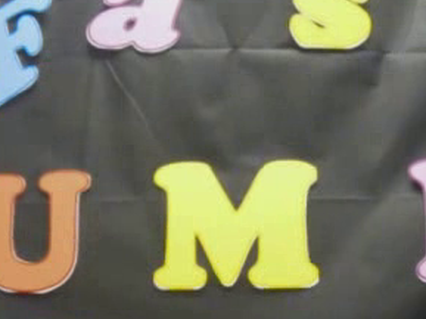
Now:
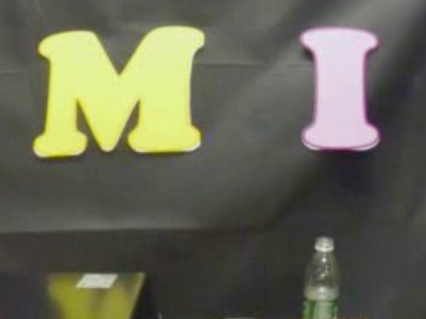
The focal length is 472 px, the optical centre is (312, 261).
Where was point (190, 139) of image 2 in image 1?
[309, 276]
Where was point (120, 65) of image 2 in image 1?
[236, 200]
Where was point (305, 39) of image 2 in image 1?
[413, 171]
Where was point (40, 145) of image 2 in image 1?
[160, 278]
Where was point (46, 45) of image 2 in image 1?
[161, 174]
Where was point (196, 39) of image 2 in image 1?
[309, 174]
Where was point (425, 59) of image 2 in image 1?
out of view
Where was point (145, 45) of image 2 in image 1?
[260, 179]
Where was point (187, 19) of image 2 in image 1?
[299, 153]
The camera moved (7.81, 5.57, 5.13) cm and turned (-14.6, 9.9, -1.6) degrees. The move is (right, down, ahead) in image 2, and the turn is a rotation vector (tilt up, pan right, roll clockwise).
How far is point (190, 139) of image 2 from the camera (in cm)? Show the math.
In image 1: (309, 276)
Lens distortion: too large to triangulate
Depth by eye ≈ 92.6 cm
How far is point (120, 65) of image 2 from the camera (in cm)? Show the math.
In image 1: (236, 200)
Lens distortion: too large to triangulate
Depth by eye ≈ 84.9 cm
